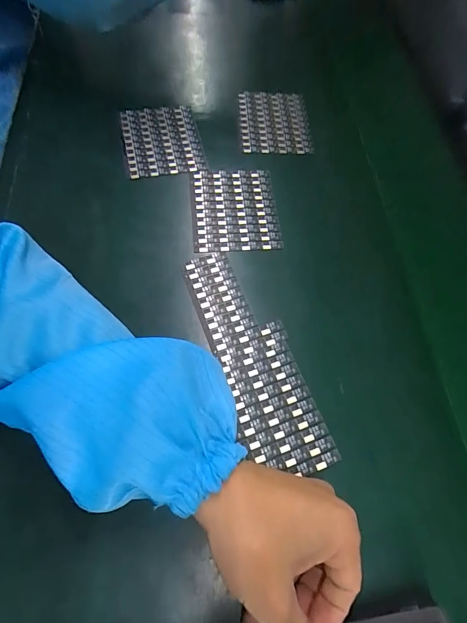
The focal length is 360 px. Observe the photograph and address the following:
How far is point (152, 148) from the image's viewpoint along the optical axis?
0.393 m

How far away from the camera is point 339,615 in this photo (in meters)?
0.202

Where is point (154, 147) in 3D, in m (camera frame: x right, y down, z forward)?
(-0.085, -0.178, 0.395)

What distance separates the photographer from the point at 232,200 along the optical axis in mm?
366

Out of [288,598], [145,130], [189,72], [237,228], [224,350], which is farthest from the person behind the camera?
[189,72]

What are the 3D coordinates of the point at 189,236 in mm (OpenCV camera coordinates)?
(-42, -71, 343)

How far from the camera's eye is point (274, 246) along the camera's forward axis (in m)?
0.347

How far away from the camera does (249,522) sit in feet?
0.598

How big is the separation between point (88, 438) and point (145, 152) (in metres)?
0.311

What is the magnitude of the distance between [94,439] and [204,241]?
0.691 ft

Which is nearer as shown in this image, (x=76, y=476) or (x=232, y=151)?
(x=76, y=476)

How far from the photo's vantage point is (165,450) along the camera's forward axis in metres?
0.181

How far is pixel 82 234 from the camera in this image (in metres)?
0.335

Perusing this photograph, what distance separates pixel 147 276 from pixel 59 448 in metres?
0.166

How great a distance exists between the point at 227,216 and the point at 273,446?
0.708ft

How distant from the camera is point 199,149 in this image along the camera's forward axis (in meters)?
0.394

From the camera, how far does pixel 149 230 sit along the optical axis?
1.111 feet

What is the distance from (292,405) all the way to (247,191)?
0.218m

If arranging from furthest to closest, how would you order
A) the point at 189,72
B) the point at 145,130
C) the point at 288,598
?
1. the point at 189,72
2. the point at 145,130
3. the point at 288,598

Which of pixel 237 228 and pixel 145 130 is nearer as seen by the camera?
pixel 237 228

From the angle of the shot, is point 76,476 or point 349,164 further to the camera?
point 349,164

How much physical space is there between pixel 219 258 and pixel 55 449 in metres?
0.206

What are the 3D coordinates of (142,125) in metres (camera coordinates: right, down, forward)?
(-0.101, -0.207, 0.405)
